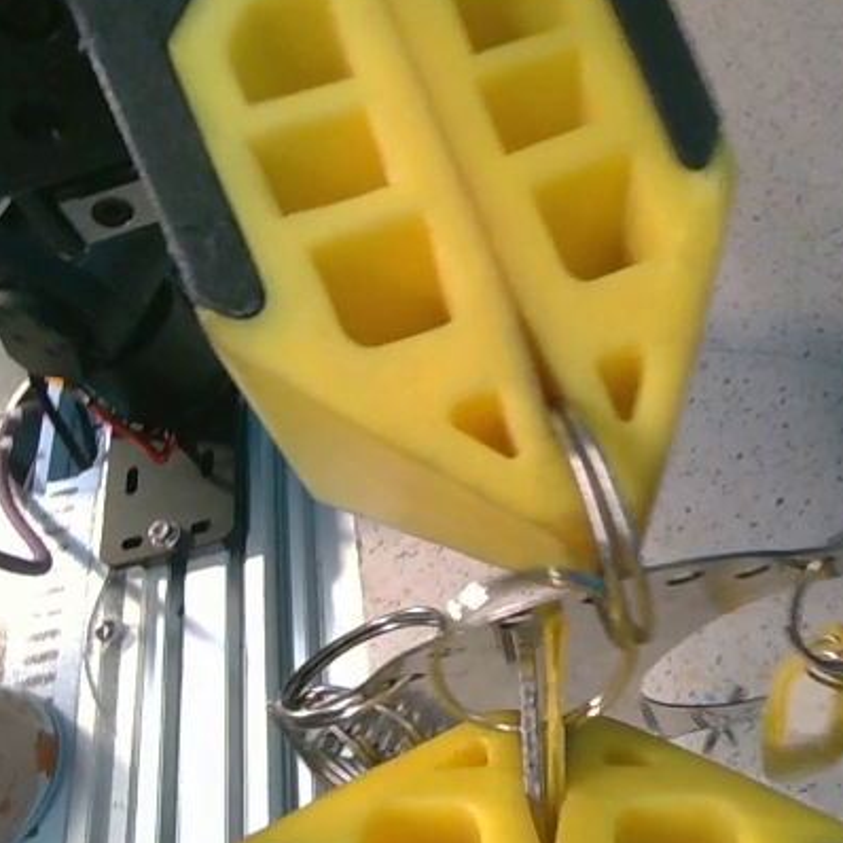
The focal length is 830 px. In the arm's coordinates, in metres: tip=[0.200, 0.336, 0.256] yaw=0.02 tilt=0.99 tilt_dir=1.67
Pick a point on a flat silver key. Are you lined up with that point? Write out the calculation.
Flat silver key: at (532, 710)
Where the gripper would land, going straight down: (551, 761)
Error right in the image ≈ 0.000 m
Error up in the image ≈ 0.002 m
Image right, in the arm's axes = (cos(yaw), sin(yaw)) = (cos(0.02), sin(0.02)) = (1.000, 0.020)
Image up, in the arm's axes = (-sin(yaw), cos(yaw)) = (-0.020, 1.000)
Move = error right × image right + error up × image up = 0.000 × (1.000, 0.020) + 0.002 × (-0.020, 1.000) = (0.000, 0.002) m
Target = tip + move = (0.200, 0.336) + (0.000, 0.002) = (0.200, 0.338) m
Length of the move = √(0.000² + 0.002²) = 0.002 m
Lined up (within 0.02 m)? 0.002 < 0.02, so yes
